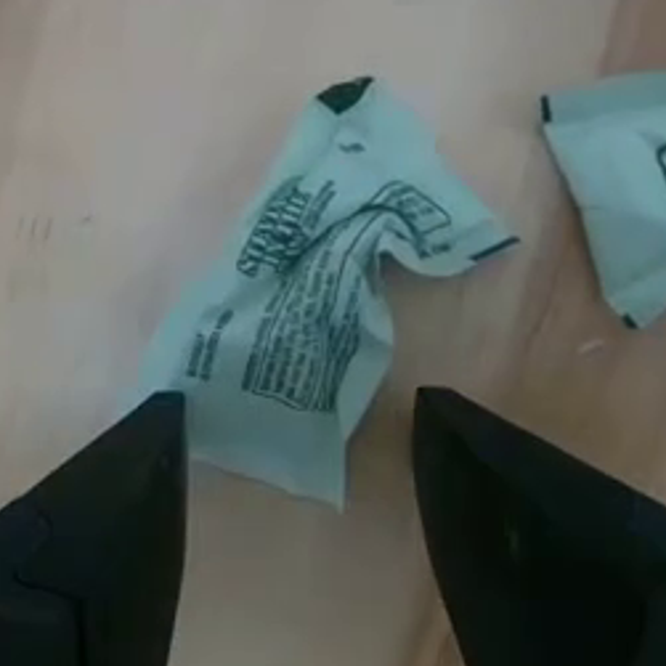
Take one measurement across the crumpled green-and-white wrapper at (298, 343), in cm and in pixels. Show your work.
Physical size ~ 4.8 cm
Opposite edges: (219, 464), (431, 141)
Size in pixels = sqrt((431 - 219)**2 + (464 - 141)**2) = 386 px
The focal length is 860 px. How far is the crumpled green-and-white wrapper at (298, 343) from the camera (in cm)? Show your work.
Depth = focal length * physical size / size in pixels = 860 * 4.8 / 386 = 10.7 cm
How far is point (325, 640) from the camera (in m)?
0.104
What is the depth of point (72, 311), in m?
0.112
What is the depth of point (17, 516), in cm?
7.1
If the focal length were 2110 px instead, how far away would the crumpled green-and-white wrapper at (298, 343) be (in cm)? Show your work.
Depth = focal length * physical size / size in pixels = 2110 * 4.8 / 386 = 26.2 cm
